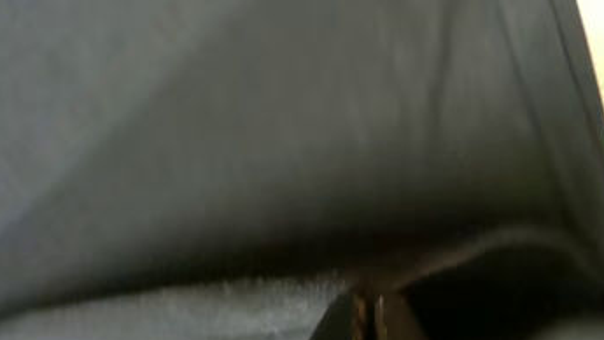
> Quick one: depth of the point at (347, 218)? Measure in centimeters. Answer in JSON.
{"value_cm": 23.4}
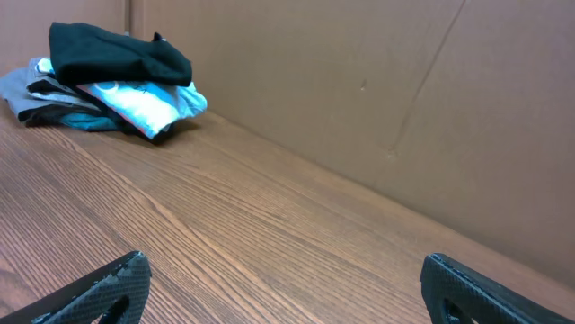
> Quick one: depth of the point at (304, 105)? Measure in centimeters. Answer in JSON.
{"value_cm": 66.1}
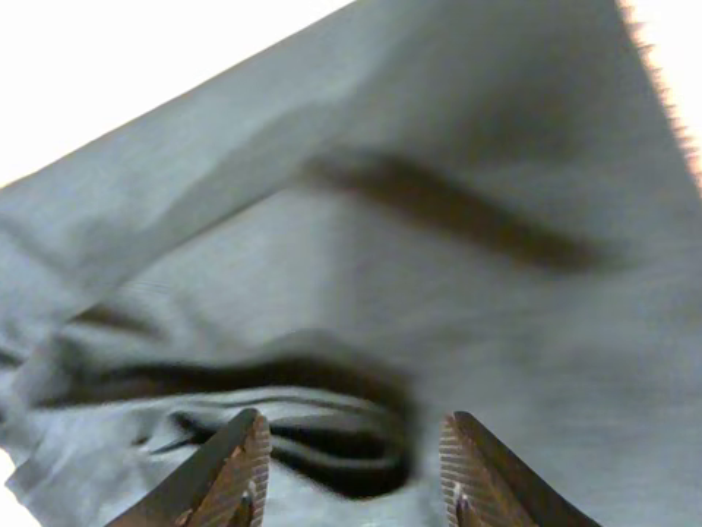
> Quick one: depth of the point at (79, 104)? Measure in centimeters. Answer in JSON.
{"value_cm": 18.4}
